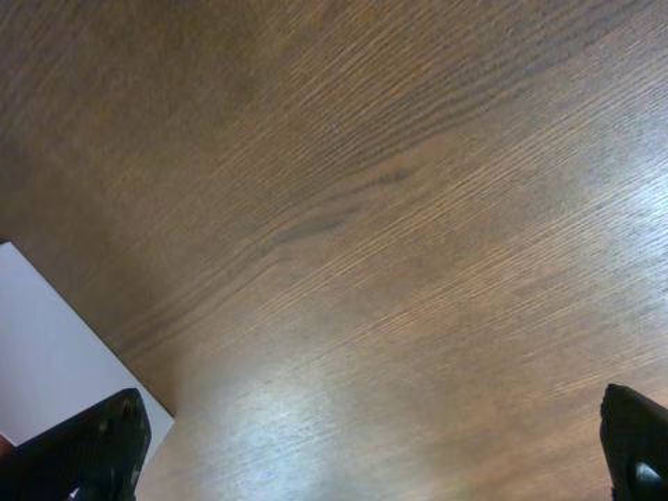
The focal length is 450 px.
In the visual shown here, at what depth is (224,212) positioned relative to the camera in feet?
0.952

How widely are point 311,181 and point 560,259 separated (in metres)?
0.154

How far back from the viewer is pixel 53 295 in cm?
34.8

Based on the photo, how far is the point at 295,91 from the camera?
0.246m

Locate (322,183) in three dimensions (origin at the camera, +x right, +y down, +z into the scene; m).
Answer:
(-0.006, -0.040, 0.267)

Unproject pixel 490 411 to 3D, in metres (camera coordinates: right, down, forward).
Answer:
(0.114, 0.116, 0.320)

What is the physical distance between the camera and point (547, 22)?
0.675 feet

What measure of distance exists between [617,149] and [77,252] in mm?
350

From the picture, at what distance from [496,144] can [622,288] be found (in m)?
0.118

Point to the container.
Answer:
[6, 334]

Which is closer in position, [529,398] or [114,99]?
[114,99]

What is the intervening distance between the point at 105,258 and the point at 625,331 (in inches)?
13.80

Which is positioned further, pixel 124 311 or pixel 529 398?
pixel 124 311

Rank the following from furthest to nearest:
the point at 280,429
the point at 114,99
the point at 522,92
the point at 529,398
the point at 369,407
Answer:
the point at 280,429
the point at 369,407
the point at 529,398
the point at 114,99
the point at 522,92

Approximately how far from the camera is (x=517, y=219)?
0.825 feet

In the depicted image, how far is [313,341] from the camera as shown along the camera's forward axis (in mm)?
324

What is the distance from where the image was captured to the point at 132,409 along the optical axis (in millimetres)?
93

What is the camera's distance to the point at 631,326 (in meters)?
0.267
